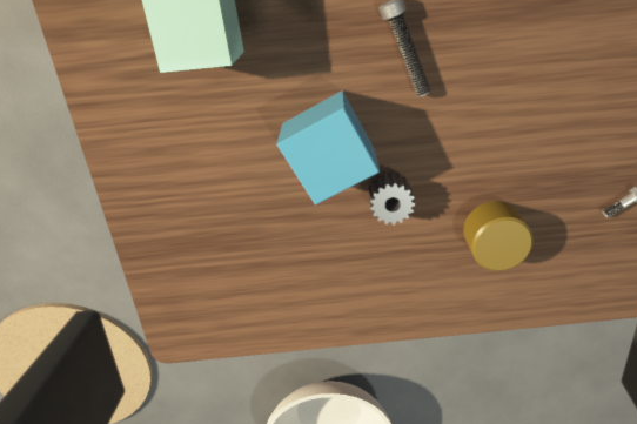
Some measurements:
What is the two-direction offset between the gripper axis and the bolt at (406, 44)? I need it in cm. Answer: right by 2.1 centimeters, up by 2.4 centimeters
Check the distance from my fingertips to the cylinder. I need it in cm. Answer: ~20.5 centimeters
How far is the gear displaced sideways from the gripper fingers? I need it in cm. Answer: right by 1.7 centimeters
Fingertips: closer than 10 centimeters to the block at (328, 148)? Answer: no
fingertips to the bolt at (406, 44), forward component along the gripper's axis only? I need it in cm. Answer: ~19.2 centimeters
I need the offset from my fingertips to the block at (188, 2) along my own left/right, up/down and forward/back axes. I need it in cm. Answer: left by 7.4 centimeters, up by 4.6 centimeters, forward by 15.9 centimeters
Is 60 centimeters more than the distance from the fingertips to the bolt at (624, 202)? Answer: yes
